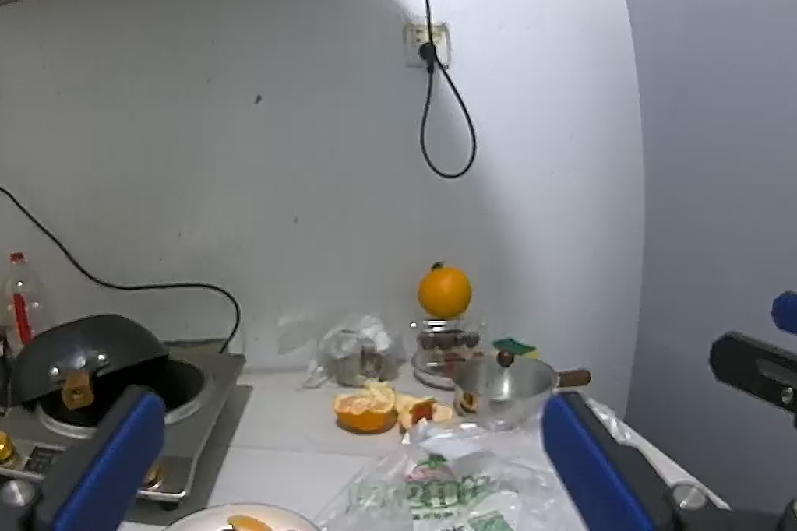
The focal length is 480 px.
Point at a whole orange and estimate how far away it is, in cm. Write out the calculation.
Pixel: (444, 290)
Edges: (429, 316), (459, 270)
Size in the image = sqrt((459 - 429)^2 + (316 - 270)^2) = 55 px
Real size: about 9.5 cm
Depth = focal length * real size / size in the image = 480 * 9.5 / 55 = 82.9 cm
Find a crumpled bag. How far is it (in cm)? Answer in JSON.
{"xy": [353, 353], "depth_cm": 82.7}
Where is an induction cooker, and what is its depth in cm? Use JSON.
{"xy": [189, 423], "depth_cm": 57.0}
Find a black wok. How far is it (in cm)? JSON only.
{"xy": [88, 356], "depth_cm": 62.0}
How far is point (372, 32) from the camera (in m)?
0.86
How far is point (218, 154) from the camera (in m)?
0.87
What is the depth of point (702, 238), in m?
0.62
